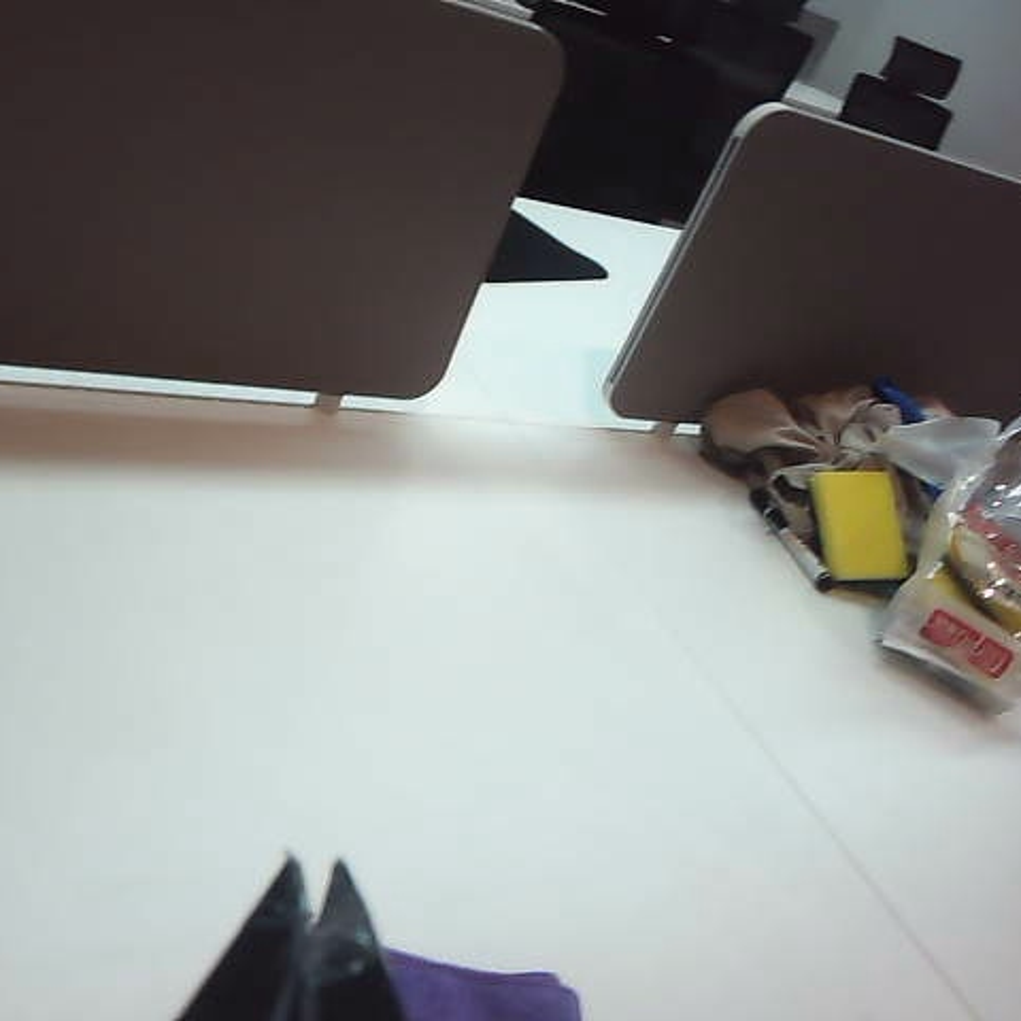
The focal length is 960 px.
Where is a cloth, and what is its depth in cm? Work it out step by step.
Location: (439, 979)
Opposite edges: (394, 985), (564, 985)
Apparent size = 564 − 394 = 170 px
True size ≈ 8.3 cm
Depth = focal length × true size ÷ apparent size = 960 × 8.3 ÷ 170 = 46.9 cm
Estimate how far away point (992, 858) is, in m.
0.662
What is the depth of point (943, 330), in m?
1.020
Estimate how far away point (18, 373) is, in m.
0.756
